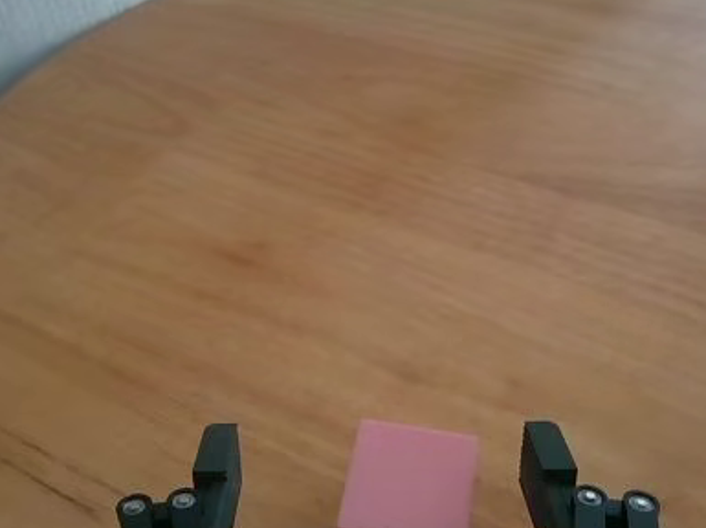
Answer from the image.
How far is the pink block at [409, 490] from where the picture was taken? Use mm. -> 170 millimeters
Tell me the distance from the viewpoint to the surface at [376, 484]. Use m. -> 0.171 meters
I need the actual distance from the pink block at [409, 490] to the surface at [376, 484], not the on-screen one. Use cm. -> 0.8 centimeters
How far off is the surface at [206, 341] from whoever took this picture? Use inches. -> 9.5 inches
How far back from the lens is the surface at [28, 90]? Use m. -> 0.360 meters
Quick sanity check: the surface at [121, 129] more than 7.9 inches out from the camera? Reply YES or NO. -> YES
